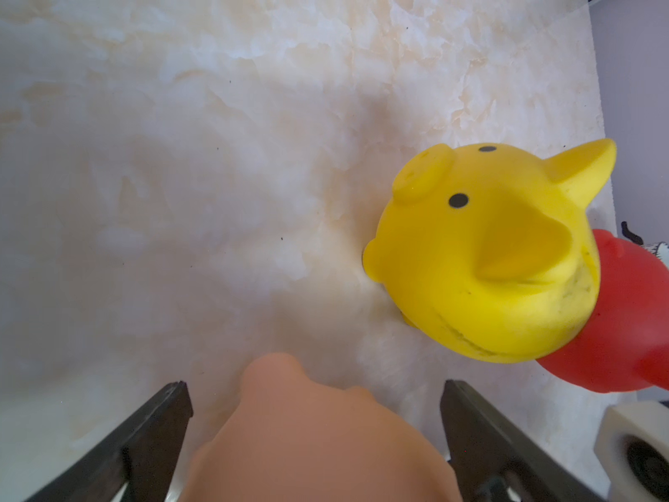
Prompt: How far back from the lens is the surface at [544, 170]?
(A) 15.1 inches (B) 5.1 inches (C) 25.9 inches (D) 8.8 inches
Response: (B) 5.1 inches

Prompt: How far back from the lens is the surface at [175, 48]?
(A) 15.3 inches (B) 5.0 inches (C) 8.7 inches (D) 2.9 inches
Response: (B) 5.0 inches

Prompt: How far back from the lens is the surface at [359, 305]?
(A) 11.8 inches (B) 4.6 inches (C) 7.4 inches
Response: (C) 7.4 inches

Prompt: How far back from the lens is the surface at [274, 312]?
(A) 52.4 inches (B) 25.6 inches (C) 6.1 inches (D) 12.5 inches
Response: (C) 6.1 inches

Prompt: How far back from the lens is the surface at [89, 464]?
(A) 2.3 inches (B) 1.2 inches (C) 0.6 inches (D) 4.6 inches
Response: (A) 2.3 inches

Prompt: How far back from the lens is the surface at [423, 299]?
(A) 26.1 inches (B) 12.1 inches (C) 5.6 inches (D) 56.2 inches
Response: (C) 5.6 inches

